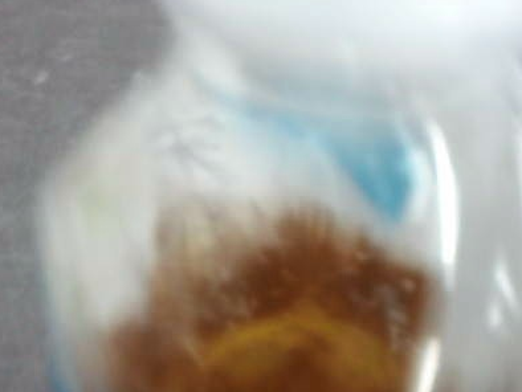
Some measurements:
With a tolerance of 3 centimetres, is the gripper pointed at the bottle? Answer yes or no. -> No.
In this picture, how far from the camera is the bottle? Tell me briefly. -> Its depth is about 33.0 centimetres.
